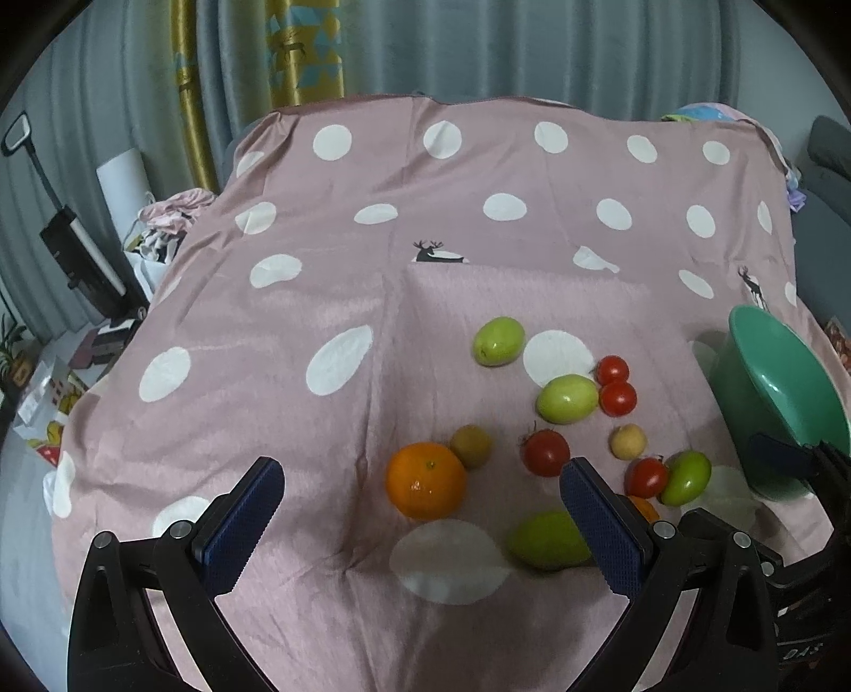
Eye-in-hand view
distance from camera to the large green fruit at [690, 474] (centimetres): 15.6
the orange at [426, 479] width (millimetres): 45
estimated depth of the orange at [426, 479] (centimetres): 16.5
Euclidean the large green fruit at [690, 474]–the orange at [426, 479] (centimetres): 17.8
